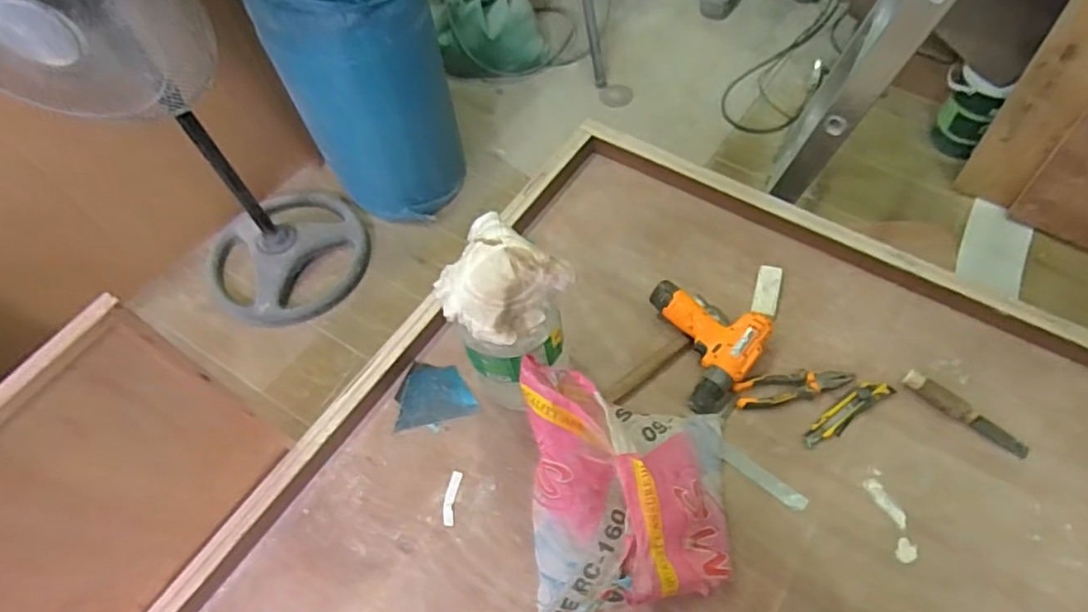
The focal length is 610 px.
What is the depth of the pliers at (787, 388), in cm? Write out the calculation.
Opposite edges: (734, 390), (856, 379)
Actual span parallel to the image plane ≈ 19.8 cm
Span in the image = √((856 - 734)² + (390 - 379)²) = 122 px
Distance from the camera = focal length × actual span / span in the image = 610 × 19.8 / 122 = 99.0 cm
